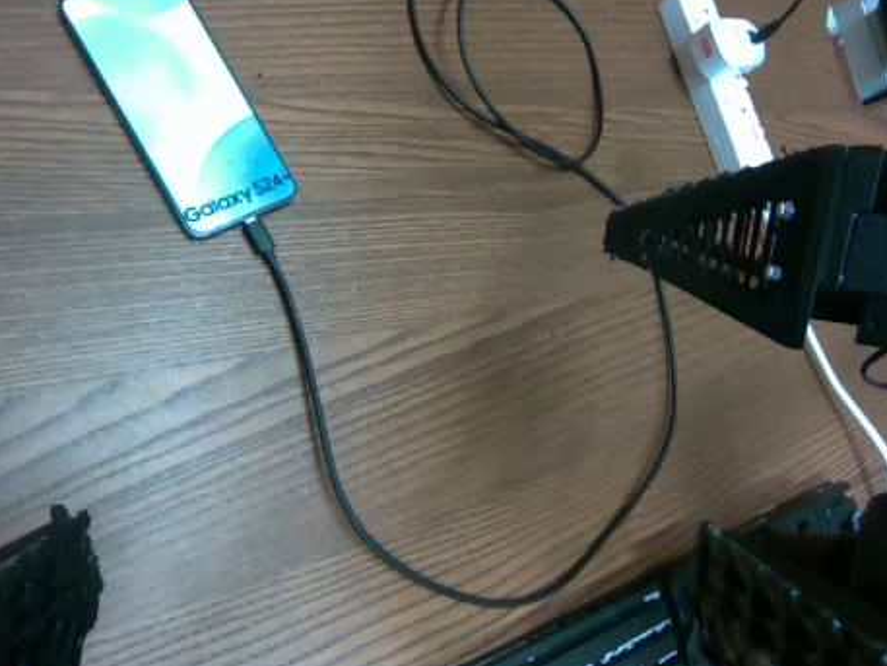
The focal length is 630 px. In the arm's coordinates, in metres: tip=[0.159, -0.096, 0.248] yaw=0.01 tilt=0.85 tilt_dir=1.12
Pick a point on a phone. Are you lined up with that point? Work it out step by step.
Phone: pixel (136, 28)
Where the gripper would land if lowered straight down: (162, 522)
Error right in the image ≈ -0.048 m
Error up in the image ≈ 0.278 m
Image right, in the arm's axes = (cos(yaw), sin(yaw)) = (cos(0.01), sin(0.01)) = (1.000, 0.010)
Image up, in the arm's axes = (-sin(yaw), cos(yaw)) = (-0.010, 1.000)
Move = error right * image right + error up * image up = -0.048 * (1.000, 0.010) + 0.278 * (-0.010, 1.000) = (-0.051, 0.278) m
Target = tip + move = (0.159, -0.096) + (-0.051, 0.278) = (0.108, 0.182) m
Distance to move = sqrt((-0.051)^2 + 0.278^2) = 0.283 m
Lined up (within 0.02 m)? 0.283 >= 0.02, so no
